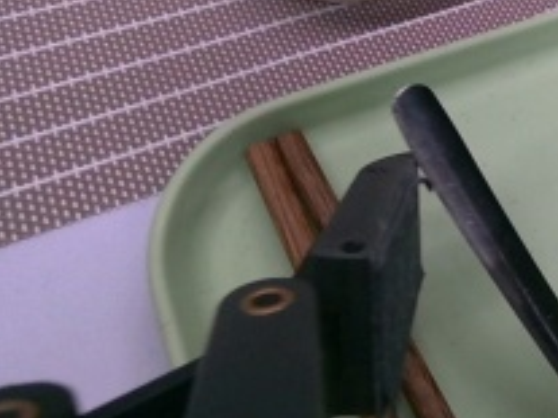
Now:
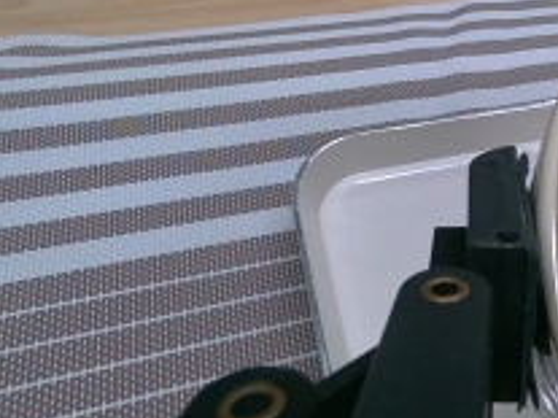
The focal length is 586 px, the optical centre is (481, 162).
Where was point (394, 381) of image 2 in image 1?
on the gripper
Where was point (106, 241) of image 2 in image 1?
out of view
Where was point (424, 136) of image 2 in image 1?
out of view
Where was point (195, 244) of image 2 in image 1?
out of view
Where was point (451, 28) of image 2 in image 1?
out of view
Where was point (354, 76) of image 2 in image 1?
out of view
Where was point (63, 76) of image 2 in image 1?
out of view
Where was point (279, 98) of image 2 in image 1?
out of view
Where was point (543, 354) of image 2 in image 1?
on the gripper
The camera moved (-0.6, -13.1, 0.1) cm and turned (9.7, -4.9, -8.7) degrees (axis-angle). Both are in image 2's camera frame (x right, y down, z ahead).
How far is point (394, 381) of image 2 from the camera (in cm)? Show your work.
Same point in image 1: it moves with the camera, so can't triangulate
Estimated depth ≈ 5.7 cm
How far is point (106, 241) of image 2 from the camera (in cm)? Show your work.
Same point in image 1: out of view, so can't triangulate
Estimated depth ≈ 20.8 cm
